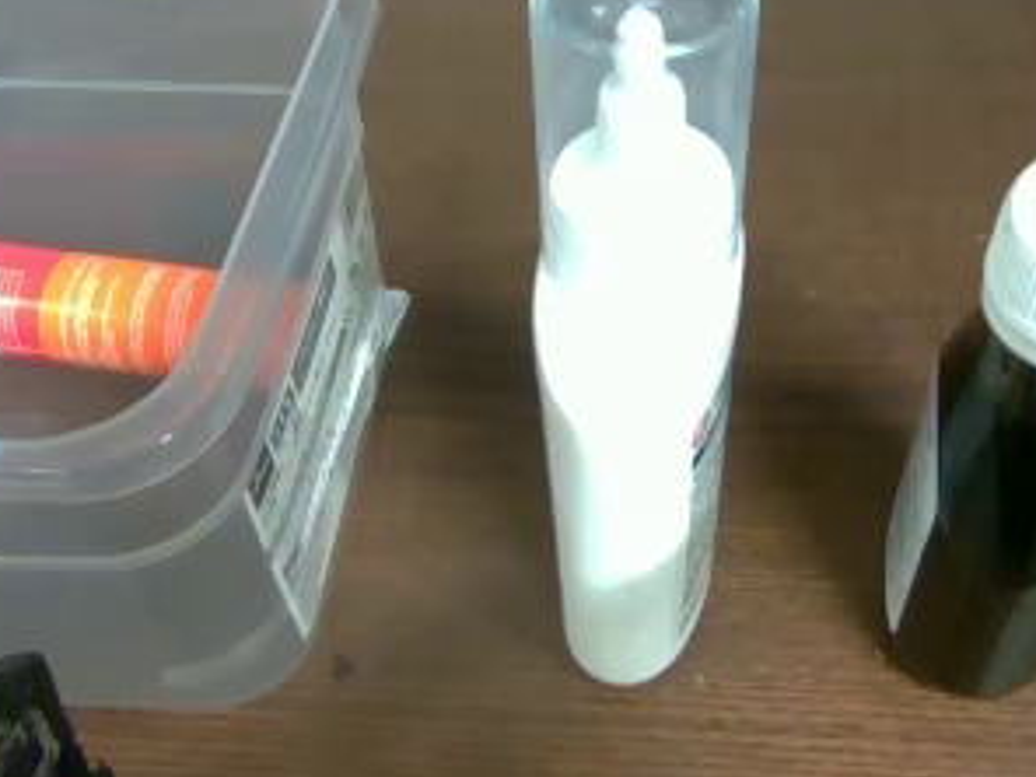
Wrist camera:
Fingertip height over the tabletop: 12.7 cm
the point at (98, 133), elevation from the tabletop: 5.5 cm
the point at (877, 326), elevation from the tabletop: 0.0 cm
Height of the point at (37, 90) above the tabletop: 6.7 cm
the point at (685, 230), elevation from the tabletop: 11.7 cm
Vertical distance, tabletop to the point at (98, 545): 7.2 cm
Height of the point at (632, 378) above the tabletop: 9.4 cm
